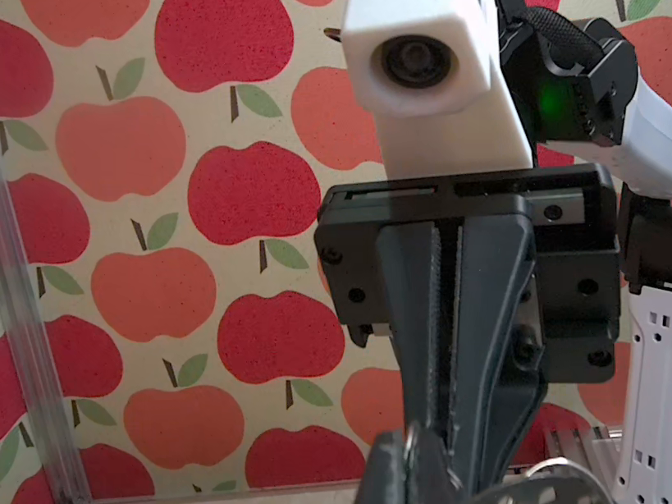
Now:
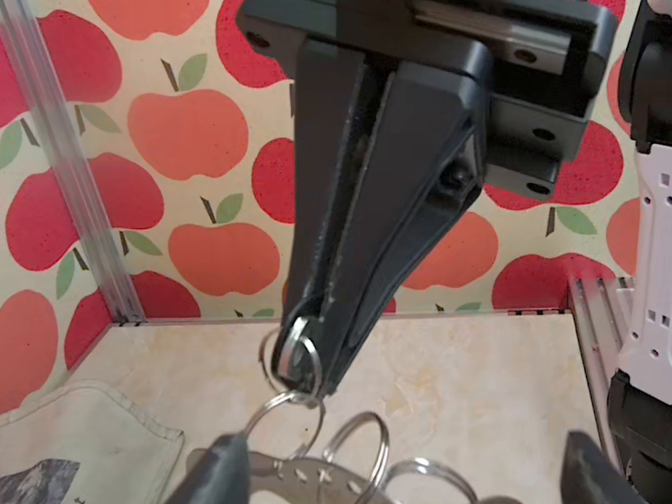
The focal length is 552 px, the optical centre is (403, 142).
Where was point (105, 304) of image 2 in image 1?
[48, 485]
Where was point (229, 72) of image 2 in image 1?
[199, 230]
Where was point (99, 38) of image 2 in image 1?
[69, 200]
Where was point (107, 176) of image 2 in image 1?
[64, 339]
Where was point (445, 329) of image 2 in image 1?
hidden
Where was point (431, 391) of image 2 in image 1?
out of view
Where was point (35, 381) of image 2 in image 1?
out of view
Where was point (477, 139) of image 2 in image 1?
moved
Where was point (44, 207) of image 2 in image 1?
out of view
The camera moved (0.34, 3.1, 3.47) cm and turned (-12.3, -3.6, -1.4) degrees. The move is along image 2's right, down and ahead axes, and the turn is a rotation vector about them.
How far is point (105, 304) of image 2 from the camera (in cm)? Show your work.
Same point in image 1: (48, 485)
Lens distortion: small, but non-square pixels can throw off triangulation
Estimated depth ≈ 90.9 cm
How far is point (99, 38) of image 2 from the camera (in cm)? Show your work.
Same point in image 1: (69, 200)
Lens distortion: small, but non-square pixels can throw off triangulation
Estimated depth ≈ 77.1 cm
